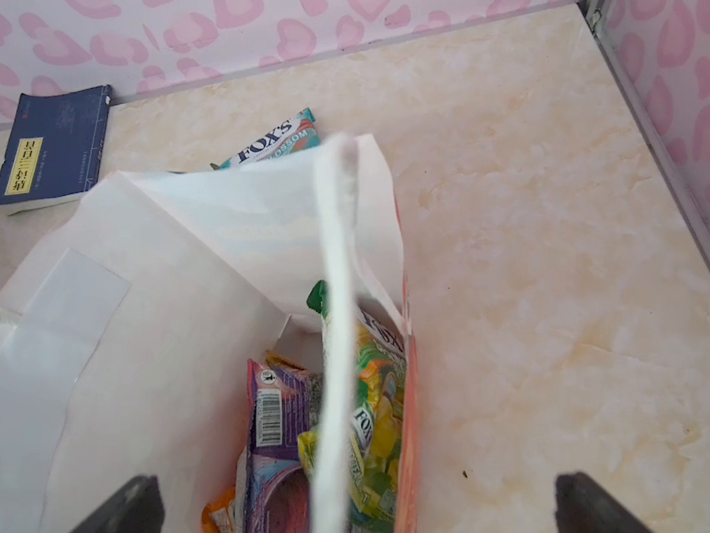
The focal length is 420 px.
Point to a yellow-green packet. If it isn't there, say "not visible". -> x=375, y=403
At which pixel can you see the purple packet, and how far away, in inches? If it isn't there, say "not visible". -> x=278, y=423, 11.4 inches
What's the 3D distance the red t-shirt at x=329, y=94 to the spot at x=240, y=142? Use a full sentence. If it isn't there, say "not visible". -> not visible
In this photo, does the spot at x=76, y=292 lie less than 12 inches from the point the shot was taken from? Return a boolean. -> true
